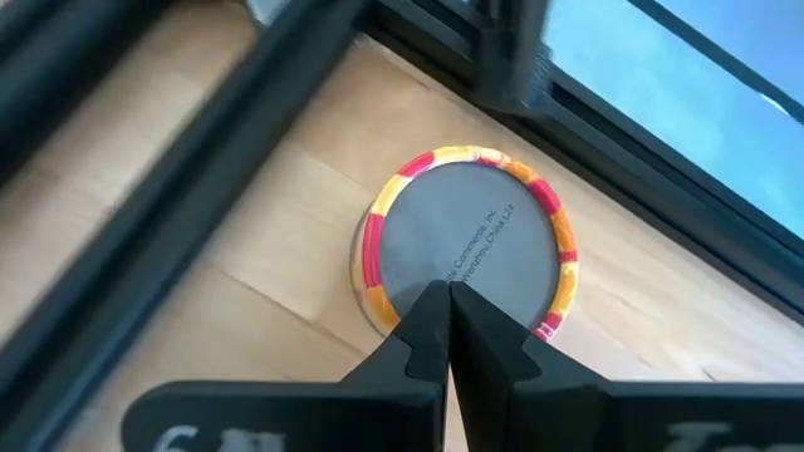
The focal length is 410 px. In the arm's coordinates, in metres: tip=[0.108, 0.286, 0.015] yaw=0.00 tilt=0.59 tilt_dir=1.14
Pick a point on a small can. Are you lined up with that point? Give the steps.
Small can: at (465, 249)
Spot straight below the gripper: (418, 301)
Gap right in the picture ≈ 0.012 m
Gap up in the picture ≈ 0.017 m
Picture right, in the arm's axes = (cos(yaw), sin(yaw)) = (cos(0.00), sin(0.00)) = (1.000, 0.000)
Picture up, in the arm's axes = (-sin(yaw), cos(yaw)) = (0.000, 1.000)
Move = gap right × picture right + gap up × picture up = 0.012 × (1.000, 0.000) + 0.017 × (0.000, 1.000) = (0.012, 0.017) m
New position = tip + move = (0.108, 0.286) + (0.012, 0.017) = (0.120, 0.303) m
Length of the move = √(0.012² + 0.017²) = 0.021 m
Lined up (within 0.02 m)? 0.021 ≥ 0.02, so no
